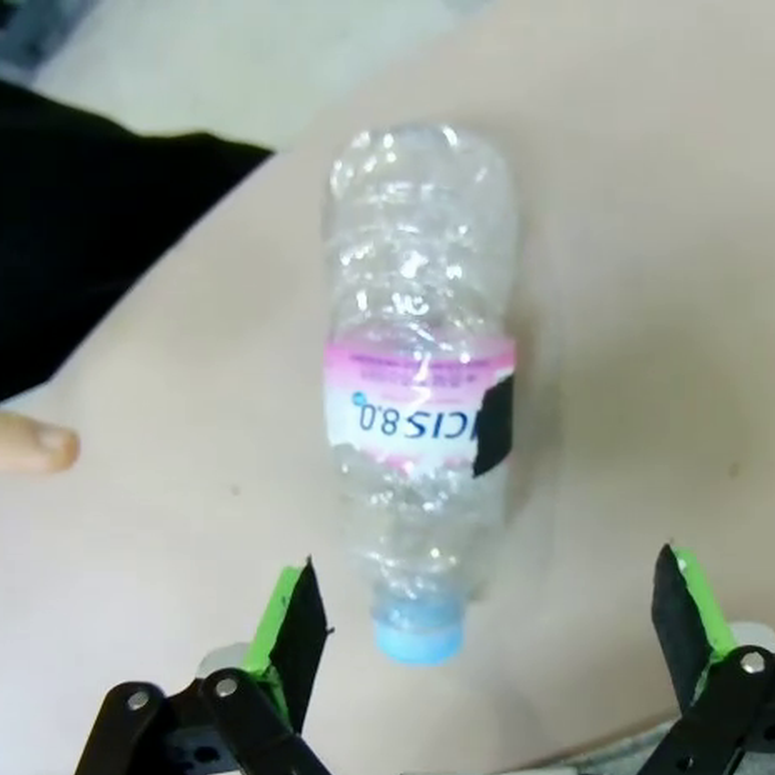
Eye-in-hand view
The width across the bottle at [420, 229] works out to 5.3 centimeters.
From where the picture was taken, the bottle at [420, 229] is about 16.0 centimeters away.
